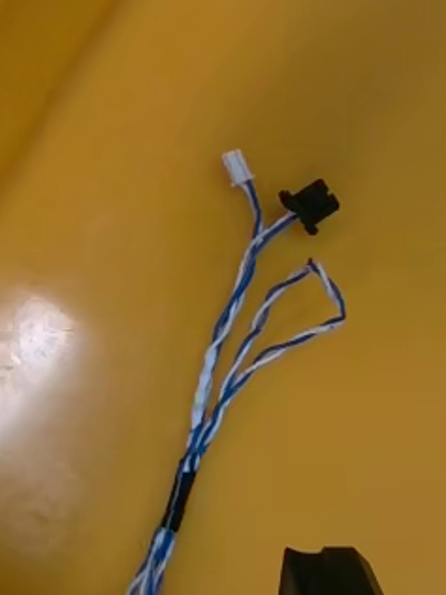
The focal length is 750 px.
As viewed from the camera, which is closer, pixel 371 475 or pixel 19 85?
pixel 19 85

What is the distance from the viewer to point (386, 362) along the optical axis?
19.7cm

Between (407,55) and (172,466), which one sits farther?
(172,466)

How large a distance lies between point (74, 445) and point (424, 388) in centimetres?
9.2

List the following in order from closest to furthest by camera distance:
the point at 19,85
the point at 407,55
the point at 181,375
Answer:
the point at 19,85 < the point at 407,55 < the point at 181,375

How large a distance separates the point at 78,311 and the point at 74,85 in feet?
0.192

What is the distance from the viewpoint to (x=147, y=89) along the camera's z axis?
0.588 ft

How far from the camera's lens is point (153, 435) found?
0.203 meters

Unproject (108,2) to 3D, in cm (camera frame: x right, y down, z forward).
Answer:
(-2.7, -7.1, 17.0)

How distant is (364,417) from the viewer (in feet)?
0.658

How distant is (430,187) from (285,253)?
3.8cm

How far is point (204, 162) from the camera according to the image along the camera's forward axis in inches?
7.24

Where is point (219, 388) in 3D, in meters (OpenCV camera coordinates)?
(-0.001, 0.023, 0.199)

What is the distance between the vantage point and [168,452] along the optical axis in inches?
8.04

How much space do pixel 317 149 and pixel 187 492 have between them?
0.312ft

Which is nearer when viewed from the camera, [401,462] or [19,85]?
[19,85]

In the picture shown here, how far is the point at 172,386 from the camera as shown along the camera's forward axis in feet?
0.654

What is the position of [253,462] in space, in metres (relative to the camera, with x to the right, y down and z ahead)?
(0.007, 0.043, 0.204)

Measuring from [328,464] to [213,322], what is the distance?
48 mm

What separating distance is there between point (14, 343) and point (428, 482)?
4.45 inches

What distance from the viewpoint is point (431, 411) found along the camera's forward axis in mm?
200

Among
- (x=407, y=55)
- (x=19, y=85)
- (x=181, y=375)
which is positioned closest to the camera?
(x=19, y=85)

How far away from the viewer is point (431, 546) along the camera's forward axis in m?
0.209
